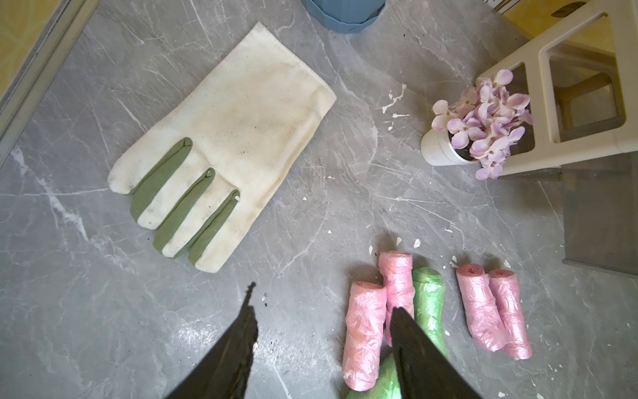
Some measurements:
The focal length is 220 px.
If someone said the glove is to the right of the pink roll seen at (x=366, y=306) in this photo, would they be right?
no

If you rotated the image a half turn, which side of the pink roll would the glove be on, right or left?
right

